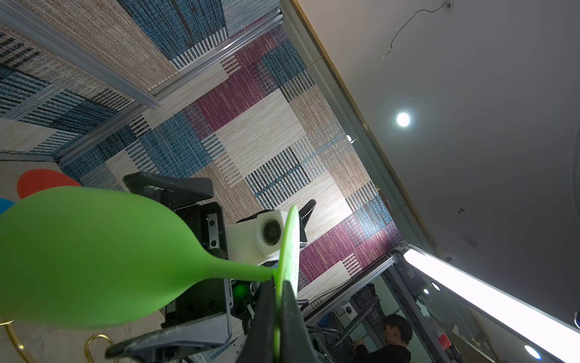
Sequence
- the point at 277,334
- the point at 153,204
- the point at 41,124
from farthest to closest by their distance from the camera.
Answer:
the point at 41,124
the point at 153,204
the point at 277,334

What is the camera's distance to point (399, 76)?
6.016ft

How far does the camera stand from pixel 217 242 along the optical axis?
0.213 m

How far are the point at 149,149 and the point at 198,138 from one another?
18.6 cm

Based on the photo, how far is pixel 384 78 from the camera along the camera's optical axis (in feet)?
6.541

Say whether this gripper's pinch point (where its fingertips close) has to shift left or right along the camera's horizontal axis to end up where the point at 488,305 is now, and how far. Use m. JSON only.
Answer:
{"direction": "right", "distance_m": 0.529}

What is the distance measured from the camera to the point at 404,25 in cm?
155.0

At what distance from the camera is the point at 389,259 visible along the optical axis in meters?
0.846

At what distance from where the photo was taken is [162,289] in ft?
0.380

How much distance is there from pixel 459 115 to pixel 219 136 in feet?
5.948

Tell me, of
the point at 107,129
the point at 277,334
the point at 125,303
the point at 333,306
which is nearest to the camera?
the point at 277,334

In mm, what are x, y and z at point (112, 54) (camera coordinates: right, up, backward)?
(-429, 293, -526)

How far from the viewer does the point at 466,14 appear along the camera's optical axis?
1.205m

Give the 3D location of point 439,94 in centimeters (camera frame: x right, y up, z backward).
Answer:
(127.3, 59.9, -159.9)

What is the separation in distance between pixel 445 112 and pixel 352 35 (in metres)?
1.123

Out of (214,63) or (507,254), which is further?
(507,254)

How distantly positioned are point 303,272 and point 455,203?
6.779ft

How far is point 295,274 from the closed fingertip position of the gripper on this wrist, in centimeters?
3.4

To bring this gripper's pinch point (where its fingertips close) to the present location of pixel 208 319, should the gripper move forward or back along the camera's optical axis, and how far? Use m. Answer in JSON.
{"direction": "forward", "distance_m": 0.062}

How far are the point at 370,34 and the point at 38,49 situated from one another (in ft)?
7.216

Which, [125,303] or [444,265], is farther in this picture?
[444,265]

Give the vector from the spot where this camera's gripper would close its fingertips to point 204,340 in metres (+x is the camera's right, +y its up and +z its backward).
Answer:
(-0.052, -0.060, -0.053)

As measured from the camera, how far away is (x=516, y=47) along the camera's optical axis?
1.100 meters

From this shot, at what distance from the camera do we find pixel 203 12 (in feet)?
1.870

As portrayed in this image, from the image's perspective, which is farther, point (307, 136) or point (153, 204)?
point (307, 136)

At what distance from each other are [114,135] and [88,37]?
0.392 m

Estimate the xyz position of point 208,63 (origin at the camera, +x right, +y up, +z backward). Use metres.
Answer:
(-0.263, 0.392, -0.764)
